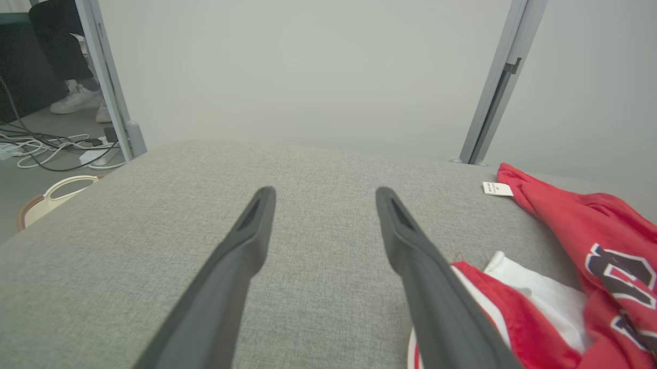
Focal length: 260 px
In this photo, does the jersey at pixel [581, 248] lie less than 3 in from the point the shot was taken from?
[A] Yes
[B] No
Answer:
B
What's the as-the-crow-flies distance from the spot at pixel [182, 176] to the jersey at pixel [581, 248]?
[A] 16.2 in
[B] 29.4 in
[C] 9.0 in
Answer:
A
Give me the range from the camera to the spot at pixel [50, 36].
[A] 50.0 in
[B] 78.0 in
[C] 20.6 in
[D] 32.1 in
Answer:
A
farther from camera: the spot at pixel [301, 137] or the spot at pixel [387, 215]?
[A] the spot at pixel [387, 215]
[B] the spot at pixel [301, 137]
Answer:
B
